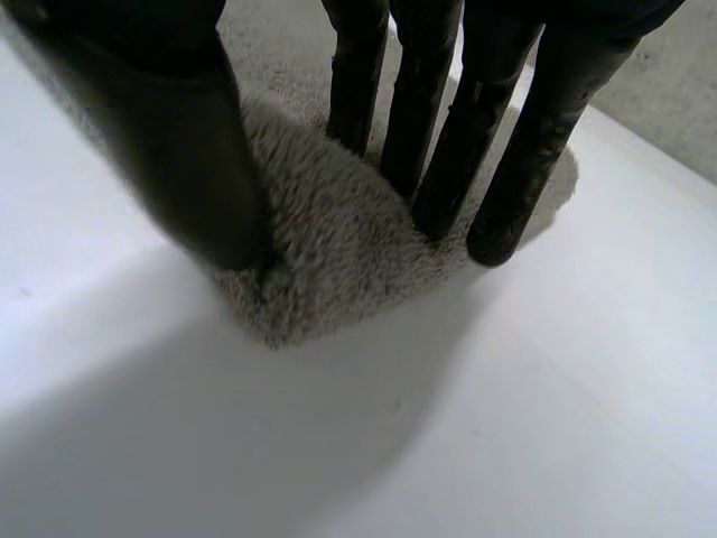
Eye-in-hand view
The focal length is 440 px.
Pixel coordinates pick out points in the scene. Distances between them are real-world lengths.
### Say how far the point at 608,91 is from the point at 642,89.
3.8 centimetres.

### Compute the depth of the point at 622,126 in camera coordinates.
56.6 centimetres.

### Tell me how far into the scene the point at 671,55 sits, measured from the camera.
52.8 centimetres.

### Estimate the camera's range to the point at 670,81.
53.7 centimetres.

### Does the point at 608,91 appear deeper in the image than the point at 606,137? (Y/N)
Y.

